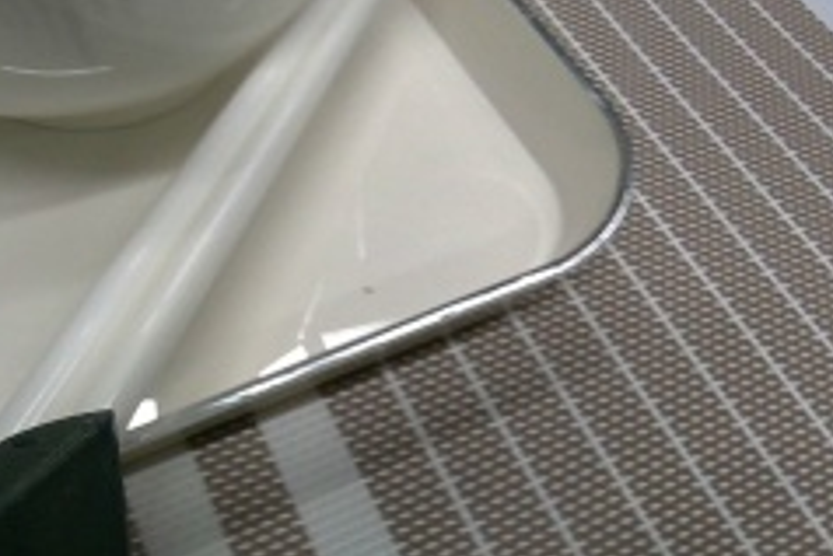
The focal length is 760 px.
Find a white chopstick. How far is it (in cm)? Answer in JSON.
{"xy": [99, 365], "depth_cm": 12.4}
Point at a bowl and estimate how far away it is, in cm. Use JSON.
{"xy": [50, 47], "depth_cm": 10.2}
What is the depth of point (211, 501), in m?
0.118
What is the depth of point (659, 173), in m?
0.158
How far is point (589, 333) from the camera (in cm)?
13.8
